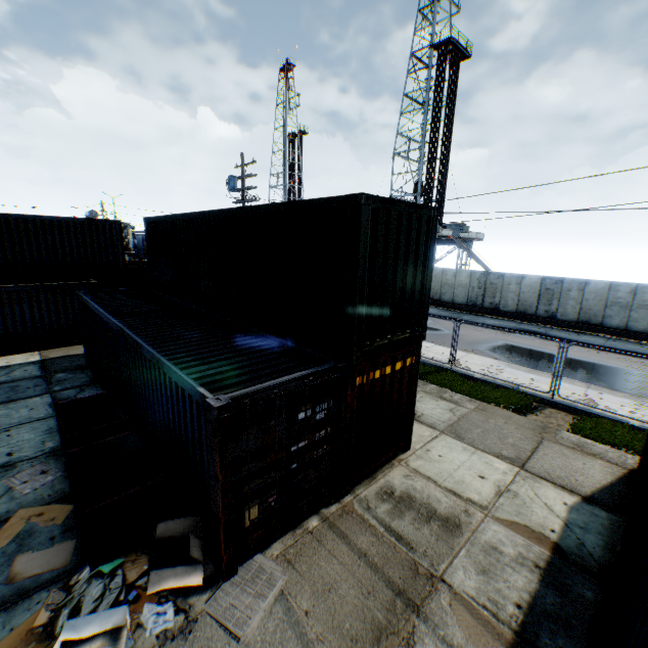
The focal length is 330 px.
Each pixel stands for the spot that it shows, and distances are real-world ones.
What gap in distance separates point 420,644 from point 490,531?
101 inches

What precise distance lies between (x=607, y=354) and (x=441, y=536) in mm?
17823

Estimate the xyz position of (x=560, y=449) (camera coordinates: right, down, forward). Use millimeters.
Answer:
(6353, 3372, 8790)

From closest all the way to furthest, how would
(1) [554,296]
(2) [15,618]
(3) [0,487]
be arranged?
(2) [15,618]
(3) [0,487]
(1) [554,296]

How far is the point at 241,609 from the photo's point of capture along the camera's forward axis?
4722mm

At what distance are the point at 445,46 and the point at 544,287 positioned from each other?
28.1 metres

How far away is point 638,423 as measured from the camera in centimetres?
1023

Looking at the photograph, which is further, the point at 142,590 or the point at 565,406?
the point at 565,406

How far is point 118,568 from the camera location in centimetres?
524

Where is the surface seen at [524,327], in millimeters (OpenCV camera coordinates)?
(13696, 264, 22337)

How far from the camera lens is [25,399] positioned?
10.5 m

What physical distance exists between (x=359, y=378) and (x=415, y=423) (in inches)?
171

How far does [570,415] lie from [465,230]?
21995mm

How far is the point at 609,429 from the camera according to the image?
390 inches

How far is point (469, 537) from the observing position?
6029 mm

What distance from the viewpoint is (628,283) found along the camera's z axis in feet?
64.5

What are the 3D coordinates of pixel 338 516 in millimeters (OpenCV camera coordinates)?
(285, 3770, 6387)

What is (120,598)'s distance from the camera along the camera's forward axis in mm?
4815

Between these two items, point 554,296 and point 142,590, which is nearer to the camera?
point 142,590

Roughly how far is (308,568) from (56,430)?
312 inches

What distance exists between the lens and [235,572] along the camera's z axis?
17.1 feet

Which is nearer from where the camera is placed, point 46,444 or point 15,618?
point 15,618

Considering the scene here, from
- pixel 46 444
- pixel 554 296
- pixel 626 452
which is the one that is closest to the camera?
pixel 46 444
